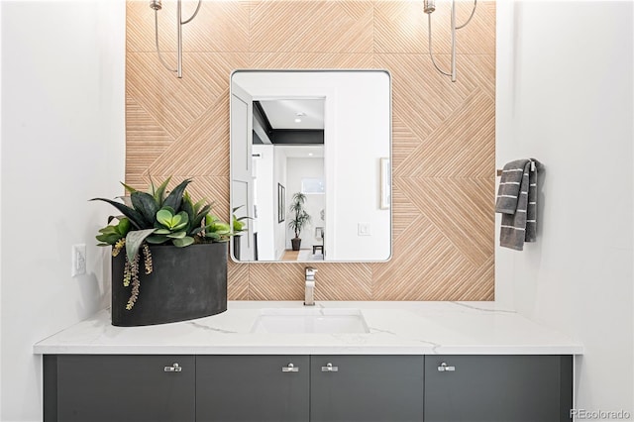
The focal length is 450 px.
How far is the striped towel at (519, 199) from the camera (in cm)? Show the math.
Opposite edges: (521, 158), (513, 249)
Physical span ≈ 31.1 cm
Span in the image = √((521 - 513)² + (249 - 158)²) = 91 px
Distance from the camera = focal length · physical span / span in the image = 450 · 31.1 / 91 = 153.8 cm
